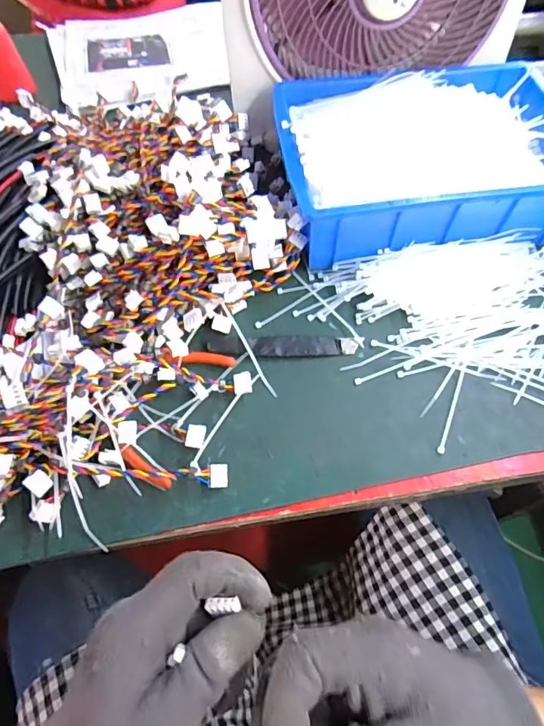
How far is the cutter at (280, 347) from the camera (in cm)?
42.3
